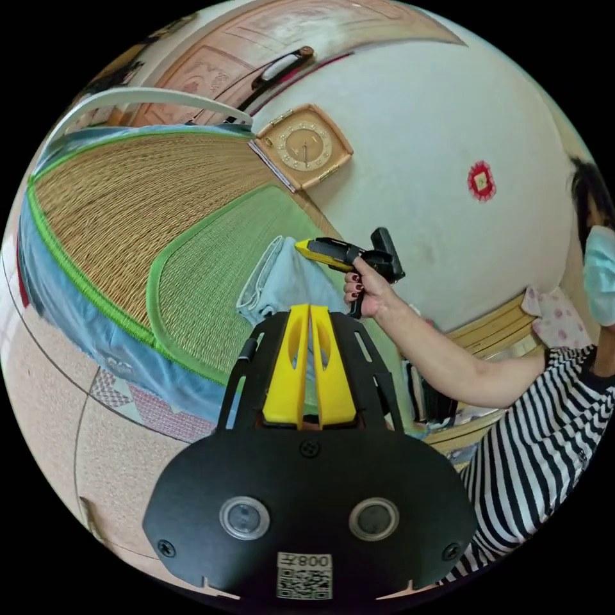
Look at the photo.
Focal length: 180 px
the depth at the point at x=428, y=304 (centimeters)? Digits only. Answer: 147.7
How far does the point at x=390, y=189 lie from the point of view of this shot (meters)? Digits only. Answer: 0.858
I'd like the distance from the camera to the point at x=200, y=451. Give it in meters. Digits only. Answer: 0.042
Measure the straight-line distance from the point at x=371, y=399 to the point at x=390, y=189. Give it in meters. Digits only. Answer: 1.185
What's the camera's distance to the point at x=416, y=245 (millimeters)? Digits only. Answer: 1099
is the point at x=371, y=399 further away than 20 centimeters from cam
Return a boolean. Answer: false
